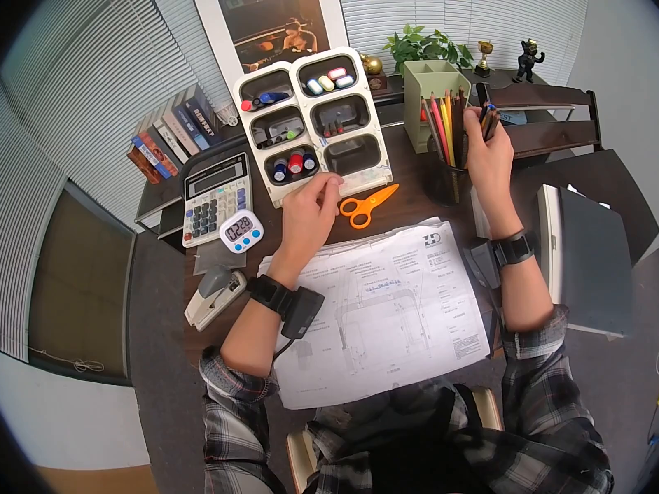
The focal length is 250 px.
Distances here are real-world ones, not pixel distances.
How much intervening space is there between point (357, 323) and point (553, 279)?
369mm

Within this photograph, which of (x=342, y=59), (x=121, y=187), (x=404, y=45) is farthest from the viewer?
(x=121, y=187)

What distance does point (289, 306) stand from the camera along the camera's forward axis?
31.3 cm

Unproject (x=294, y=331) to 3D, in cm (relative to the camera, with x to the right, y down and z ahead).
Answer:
(-4.5, 10.7, 30.6)

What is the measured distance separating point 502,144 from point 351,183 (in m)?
0.23

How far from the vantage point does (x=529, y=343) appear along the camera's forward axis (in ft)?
0.74

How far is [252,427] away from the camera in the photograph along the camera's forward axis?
0.785ft

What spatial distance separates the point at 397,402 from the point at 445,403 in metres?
0.10

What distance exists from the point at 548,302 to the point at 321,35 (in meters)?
1.08

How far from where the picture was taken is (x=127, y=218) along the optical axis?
1.28 meters

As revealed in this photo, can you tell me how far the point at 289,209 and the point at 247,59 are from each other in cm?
79.6

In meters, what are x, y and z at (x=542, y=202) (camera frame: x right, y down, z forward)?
(0.458, -0.093, 0.396)

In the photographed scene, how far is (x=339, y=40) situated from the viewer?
2.293ft

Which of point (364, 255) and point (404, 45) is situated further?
point (404, 45)

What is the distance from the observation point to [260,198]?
443mm

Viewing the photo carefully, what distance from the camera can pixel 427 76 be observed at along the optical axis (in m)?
0.31

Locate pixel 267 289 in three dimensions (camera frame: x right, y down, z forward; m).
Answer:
(-0.078, 0.054, 0.308)

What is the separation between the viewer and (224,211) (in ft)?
1.39

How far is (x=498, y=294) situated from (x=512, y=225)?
0.326ft

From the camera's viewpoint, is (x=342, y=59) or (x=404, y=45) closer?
(x=342, y=59)

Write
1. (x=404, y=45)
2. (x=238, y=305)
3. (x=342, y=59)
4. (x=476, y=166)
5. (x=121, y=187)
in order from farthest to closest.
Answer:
(x=121, y=187), (x=404, y=45), (x=238, y=305), (x=342, y=59), (x=476, y=166)

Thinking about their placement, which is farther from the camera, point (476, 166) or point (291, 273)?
point (291, 273)

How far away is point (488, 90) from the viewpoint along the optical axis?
0.42m
